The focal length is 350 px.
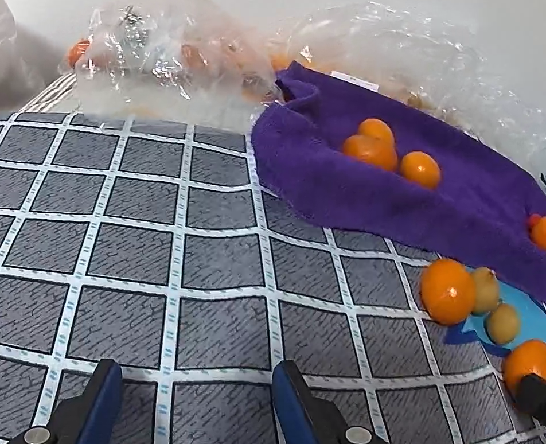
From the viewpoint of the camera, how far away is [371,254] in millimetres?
198

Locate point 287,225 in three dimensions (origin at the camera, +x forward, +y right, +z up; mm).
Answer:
(194, 8, -2)

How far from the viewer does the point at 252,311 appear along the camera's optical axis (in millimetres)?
144

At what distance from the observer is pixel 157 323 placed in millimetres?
129

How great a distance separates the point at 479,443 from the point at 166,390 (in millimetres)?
145

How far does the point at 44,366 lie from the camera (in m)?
0.098

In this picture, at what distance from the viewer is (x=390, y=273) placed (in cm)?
19.0

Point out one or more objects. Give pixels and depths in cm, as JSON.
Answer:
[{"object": "fruit", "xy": [445, 291], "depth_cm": 16.6}]

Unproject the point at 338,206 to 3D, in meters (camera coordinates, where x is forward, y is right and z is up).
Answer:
(0.199, 0.038, 0.009)

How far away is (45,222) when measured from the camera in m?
0.149

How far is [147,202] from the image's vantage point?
179mm

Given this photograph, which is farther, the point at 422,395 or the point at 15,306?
the point at 422,395

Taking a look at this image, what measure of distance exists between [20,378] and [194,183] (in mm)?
141

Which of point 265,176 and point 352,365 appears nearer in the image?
point 352,365

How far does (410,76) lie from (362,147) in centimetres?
27.5

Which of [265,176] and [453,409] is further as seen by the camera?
[265,176]

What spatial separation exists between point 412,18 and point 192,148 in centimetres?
39.9

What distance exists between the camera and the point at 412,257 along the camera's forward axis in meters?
0.209
